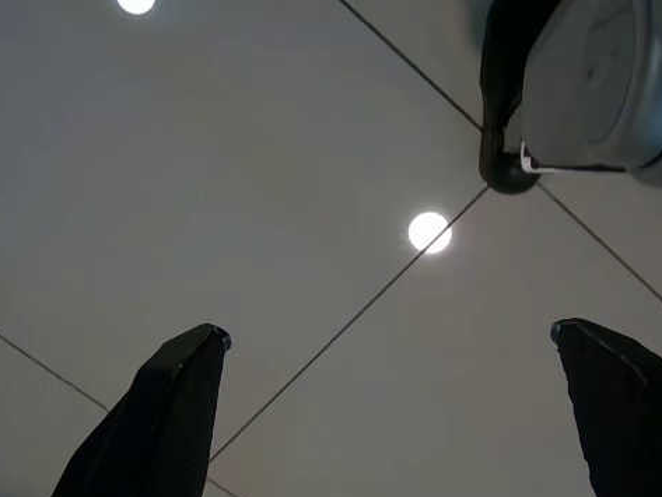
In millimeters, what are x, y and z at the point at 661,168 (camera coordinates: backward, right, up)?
(-196, 115, 28)

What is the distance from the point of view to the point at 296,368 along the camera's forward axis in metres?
0.70

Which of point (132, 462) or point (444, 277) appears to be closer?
point (132, 462)

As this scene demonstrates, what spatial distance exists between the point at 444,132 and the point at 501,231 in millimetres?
123

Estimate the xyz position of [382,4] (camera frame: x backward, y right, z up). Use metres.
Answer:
(-0.538, 0.049, 0.229)

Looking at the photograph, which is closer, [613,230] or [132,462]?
[132,462]

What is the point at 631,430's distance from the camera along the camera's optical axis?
0.08 metres

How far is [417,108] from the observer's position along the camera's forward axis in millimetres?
569

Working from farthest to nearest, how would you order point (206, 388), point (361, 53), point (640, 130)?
1. point (361, 53)
2. point (640, 130)
3. point (206, 388)

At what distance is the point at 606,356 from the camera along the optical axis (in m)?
0.09

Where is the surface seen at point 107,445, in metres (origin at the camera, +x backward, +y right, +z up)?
(-0.072, -0.029, -0.025)

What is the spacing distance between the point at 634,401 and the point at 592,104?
17.1cm

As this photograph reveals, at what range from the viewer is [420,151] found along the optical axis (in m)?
0.58

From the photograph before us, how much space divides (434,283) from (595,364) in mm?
545

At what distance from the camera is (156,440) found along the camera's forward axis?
2.87 inches

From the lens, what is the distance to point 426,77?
56.2cm

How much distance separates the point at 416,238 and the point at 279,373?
243 millimetres

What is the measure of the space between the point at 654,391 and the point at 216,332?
71 mm

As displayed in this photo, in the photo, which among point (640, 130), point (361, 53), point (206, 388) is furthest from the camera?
point (361, 53)

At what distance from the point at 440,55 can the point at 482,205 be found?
15.7 cm

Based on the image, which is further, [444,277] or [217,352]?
[444,277]

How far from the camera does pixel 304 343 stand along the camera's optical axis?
2.238ft

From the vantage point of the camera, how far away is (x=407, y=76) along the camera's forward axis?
0.56 m
